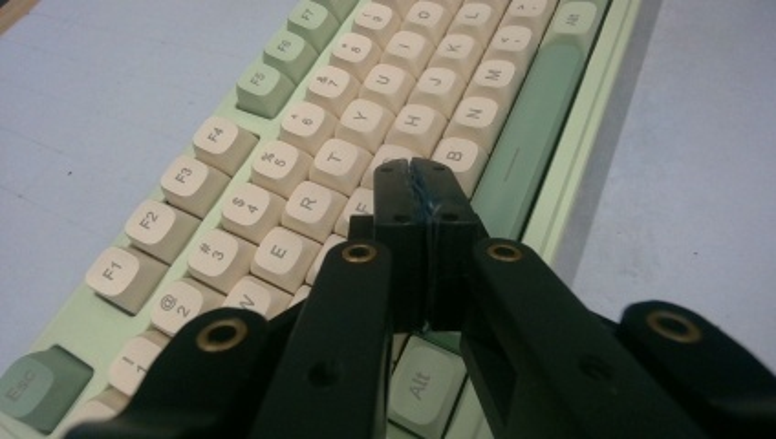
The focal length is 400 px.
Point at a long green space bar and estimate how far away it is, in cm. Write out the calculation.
Pixel: (526, 145)
Opposite edges: (515, 104), (565, 123)
Size in the image = sqrt((565 - 515)^2 + (123 - 104)^2) = 53 px
Physical size: about 1.8 cm
Depth = focal length * physical size / size in the image = 400 * 1.8 / 53 = 13.6 cm
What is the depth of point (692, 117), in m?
0.152
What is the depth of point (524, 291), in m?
0.063
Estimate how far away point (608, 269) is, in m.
0.133
